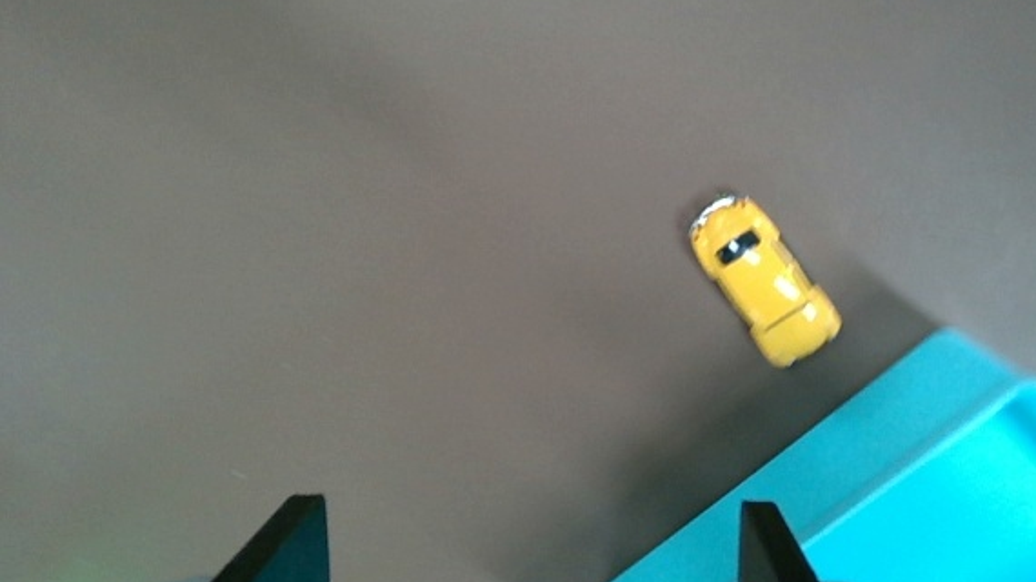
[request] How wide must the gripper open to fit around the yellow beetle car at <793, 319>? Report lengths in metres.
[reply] approx. 0.043 metres
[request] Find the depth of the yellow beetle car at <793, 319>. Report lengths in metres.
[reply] approx. 0.399 metres
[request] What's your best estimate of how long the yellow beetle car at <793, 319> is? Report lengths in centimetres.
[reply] approx. 10.5 centimetres
